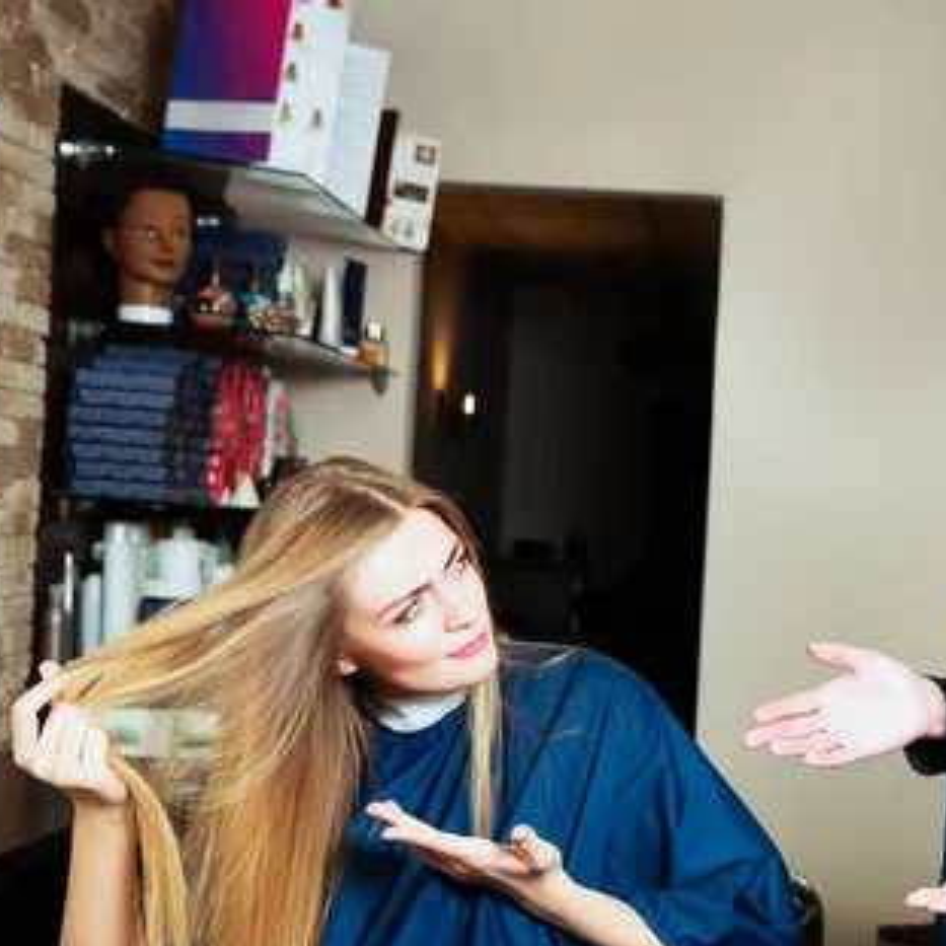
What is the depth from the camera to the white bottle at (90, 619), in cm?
336.5
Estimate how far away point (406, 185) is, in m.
3.92
